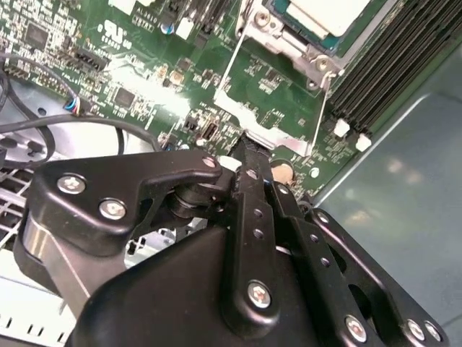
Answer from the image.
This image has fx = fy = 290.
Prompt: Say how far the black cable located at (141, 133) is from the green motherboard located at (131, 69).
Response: About 4.1 centimeters

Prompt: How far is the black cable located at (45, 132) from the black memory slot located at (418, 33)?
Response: About 24.3 centimeters

